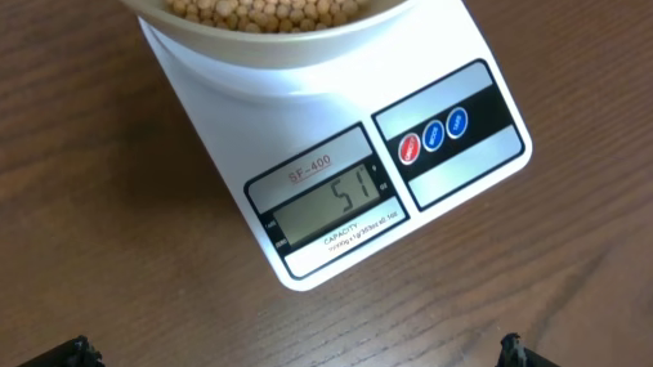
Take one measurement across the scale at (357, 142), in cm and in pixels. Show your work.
Real span ≈ 15.4 cm
Edge pixels: (213, 162), (472, 19)
Apparent span = √((472 - 213)² + (162 - 19)²) = 296 px
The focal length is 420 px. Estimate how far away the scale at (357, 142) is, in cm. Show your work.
Depth = focal length × real span / apparent span = 420 × 15.4 / 296 = 21.9 cm
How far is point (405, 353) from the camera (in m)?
0.221
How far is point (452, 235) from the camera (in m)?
0.226
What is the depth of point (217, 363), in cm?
21.6
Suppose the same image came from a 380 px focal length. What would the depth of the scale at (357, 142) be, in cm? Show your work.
Depth = focal length × real span / apparent span = 380 × 15.4 / 296 = 19.8 cm
